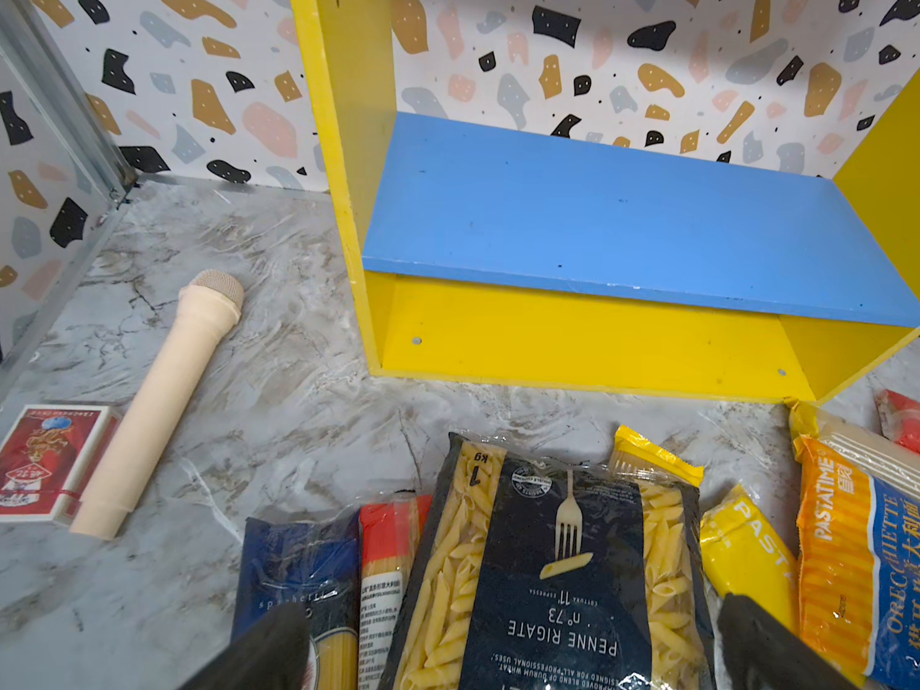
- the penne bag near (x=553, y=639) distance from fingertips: 18 cm
